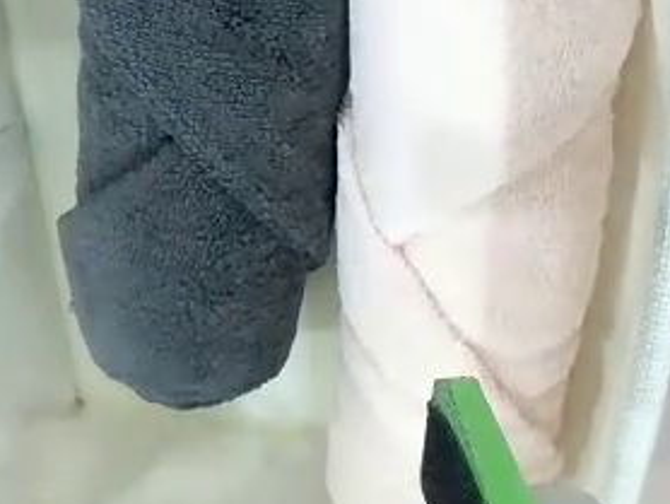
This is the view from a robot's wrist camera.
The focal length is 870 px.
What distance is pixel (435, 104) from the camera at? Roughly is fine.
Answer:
About 21 cm.
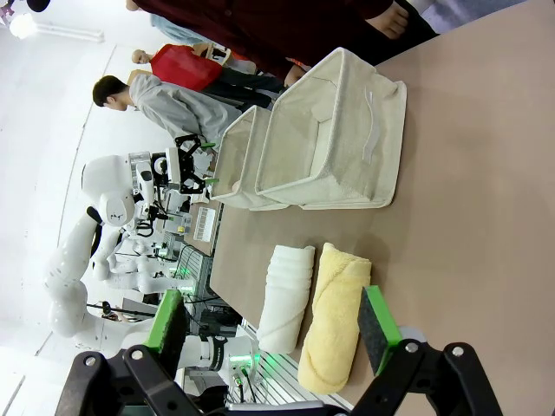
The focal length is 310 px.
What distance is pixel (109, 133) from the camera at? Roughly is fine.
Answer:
About 459 cm.
